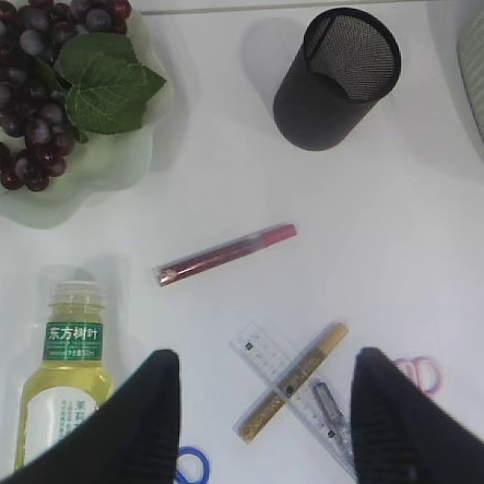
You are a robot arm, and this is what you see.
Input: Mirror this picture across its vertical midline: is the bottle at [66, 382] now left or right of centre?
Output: right
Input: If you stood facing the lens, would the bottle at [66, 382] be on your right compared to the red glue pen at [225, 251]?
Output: yes
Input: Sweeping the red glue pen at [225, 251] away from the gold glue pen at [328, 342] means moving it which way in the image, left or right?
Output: left
